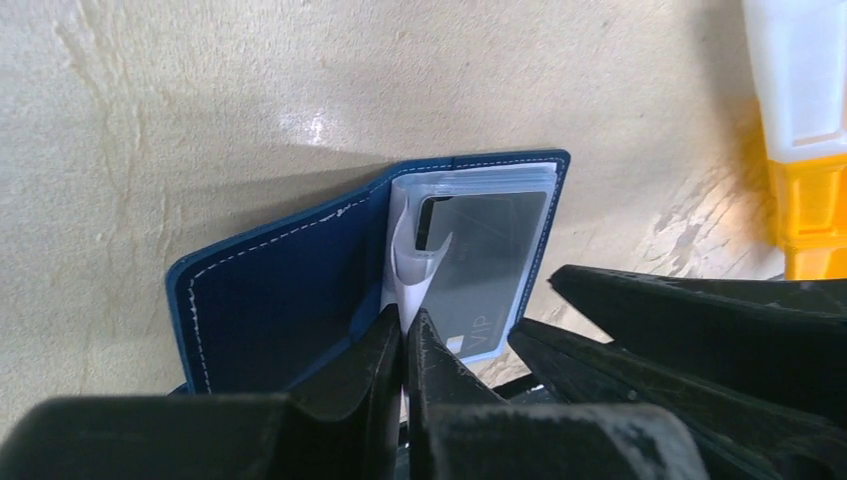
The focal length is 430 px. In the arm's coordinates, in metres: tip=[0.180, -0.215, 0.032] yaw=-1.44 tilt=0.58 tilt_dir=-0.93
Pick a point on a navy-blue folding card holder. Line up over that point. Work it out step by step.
Navy-blue folding card holder: pixel (275, 292)
Where the gripper would land: (388, 291)
Error right in the picture: about -0.039 m
Error up in the picture: about 0.017 m
Picture right, in the arm's axes = (cos(yaw), sin(yaw)) = (cos(-1.44), sin(-1.44)) = (0.130, -0.991)
Picture up, in the arm's axes = (-sin(yaw), cos(yaw)) = (0.991, 0.130)
Move = error right * picture right + error up * picture up = -0.039 * (0.130, -0.991) + 0.017 * (0.991, 0.130) = (0.012, 0.041) m
New position = tip + move = (0.180, -0.215) + (0.012, 0.041) = (0.192, -0.174) m
Distance to move = sqrt(0.012^2 + 0.041^2) = 0.043 m
Lined up to begin with (within 0.02 m)? 0.043 >= 0.02, so no
